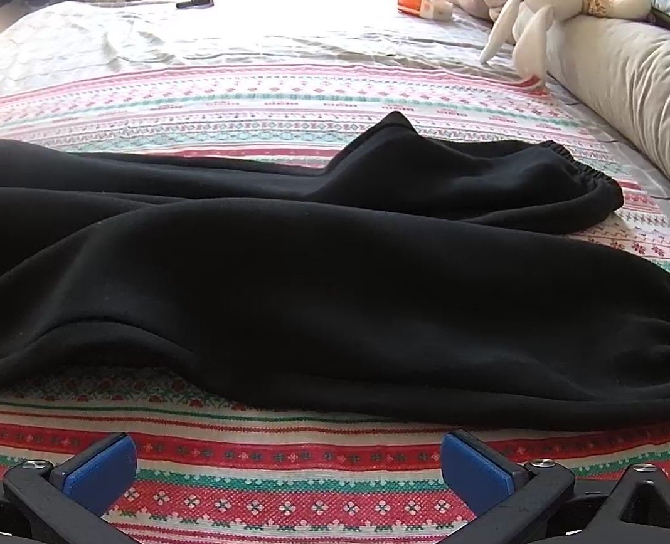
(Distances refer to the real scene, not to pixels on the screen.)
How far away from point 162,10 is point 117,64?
60.0cm

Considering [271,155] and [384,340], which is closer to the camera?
[384,340]

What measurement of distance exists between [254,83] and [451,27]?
0.729 m

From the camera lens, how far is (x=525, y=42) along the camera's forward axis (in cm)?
66.9

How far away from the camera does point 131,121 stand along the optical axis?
504 millimetres

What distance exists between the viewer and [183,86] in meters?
0.590

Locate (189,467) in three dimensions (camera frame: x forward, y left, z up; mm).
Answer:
(201, 68, -92)

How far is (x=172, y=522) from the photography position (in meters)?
0.179

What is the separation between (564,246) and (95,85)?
67.7 centimetres

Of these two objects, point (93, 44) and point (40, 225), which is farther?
point (93, 44)

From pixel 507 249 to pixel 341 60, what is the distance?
53.9cm

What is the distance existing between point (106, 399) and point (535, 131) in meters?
0.565

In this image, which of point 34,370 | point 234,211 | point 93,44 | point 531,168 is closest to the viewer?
point 34,370

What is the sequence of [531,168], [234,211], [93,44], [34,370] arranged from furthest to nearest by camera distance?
[93,44] > [531,168] > [234,211] > [34,370]

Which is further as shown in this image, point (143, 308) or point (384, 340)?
point (384, 340)

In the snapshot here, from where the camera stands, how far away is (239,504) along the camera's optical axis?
0.190 m

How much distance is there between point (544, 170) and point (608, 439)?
0.250 m

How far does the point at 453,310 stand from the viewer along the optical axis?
26.9cm

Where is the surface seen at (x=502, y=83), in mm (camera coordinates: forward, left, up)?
(702, -281, 317)

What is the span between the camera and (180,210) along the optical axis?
0.822 ft

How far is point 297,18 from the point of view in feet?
3.264

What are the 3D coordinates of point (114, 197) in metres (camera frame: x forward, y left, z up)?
(0.294, 0.149, 0.054)

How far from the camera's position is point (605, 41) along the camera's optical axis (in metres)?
0.576
